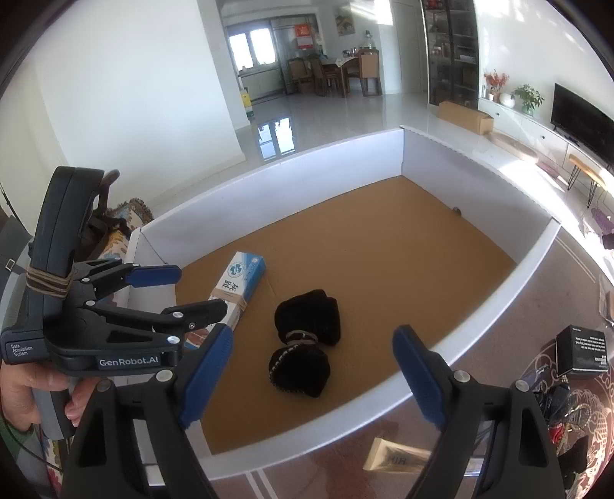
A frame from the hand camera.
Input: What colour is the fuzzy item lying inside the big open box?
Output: Black
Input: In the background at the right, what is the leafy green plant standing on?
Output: A long white cabinet
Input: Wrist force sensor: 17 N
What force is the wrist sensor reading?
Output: The wrist force sensor reads 17 N.
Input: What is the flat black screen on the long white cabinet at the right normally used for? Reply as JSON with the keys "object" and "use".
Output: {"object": "television", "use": "watching programmes and videos"}
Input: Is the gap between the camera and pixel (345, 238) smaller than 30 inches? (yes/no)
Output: yes
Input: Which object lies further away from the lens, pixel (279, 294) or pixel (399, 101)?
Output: Looks like pixel (399, 101).
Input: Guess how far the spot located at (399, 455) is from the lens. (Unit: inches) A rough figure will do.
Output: 6 inches, roughly.
